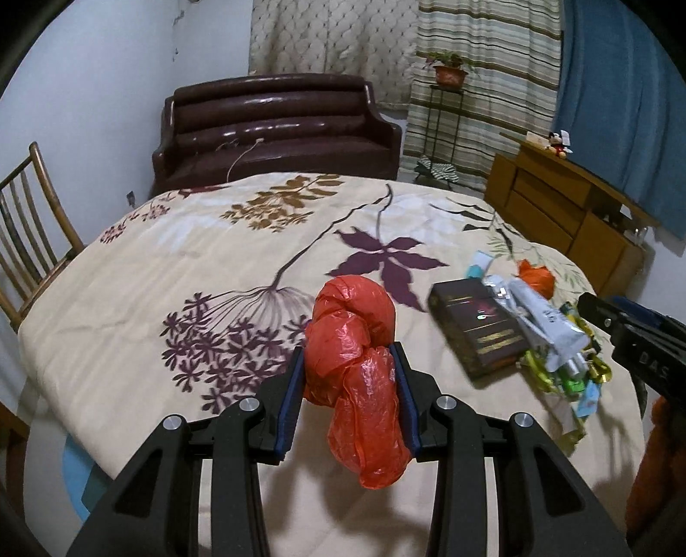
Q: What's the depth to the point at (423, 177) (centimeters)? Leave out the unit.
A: 223.2
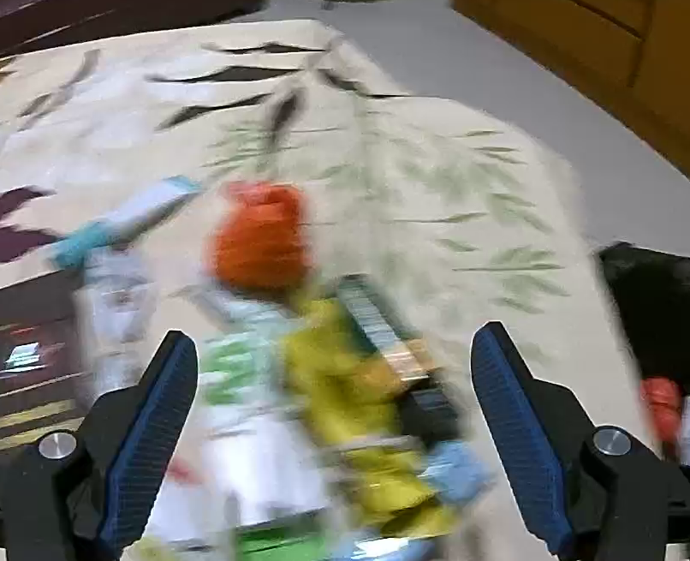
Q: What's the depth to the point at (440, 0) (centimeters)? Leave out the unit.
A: 207.2
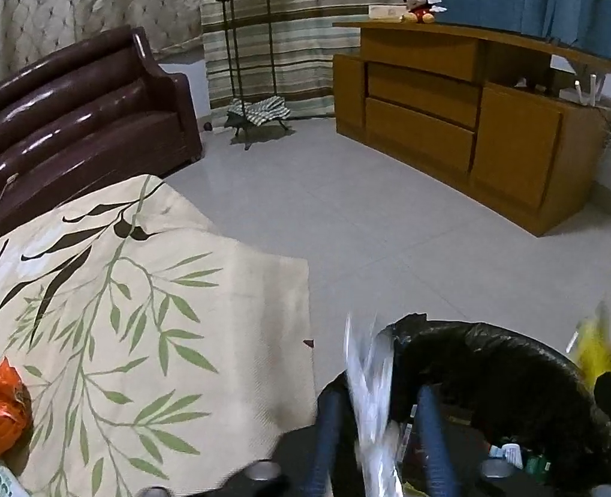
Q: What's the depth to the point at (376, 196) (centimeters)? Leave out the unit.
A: 146.2
